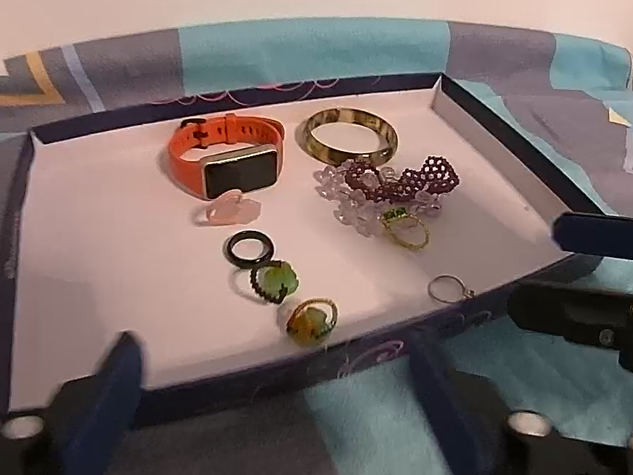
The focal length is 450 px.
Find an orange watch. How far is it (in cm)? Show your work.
Pixel: (247, 169)
Edge pixels: (169, 163), (282, 147)
Apparent size = √((282 − 169)² + (163 − 147)²) = 114 px
Real size ≈ 6.1 cm
Distance from the camera = focal length × real size / apparent size = 450 × 6.1 / 114 = 24.1 cm
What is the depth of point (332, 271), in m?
0.21
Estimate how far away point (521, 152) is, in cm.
25.5
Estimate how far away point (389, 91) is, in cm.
31.1
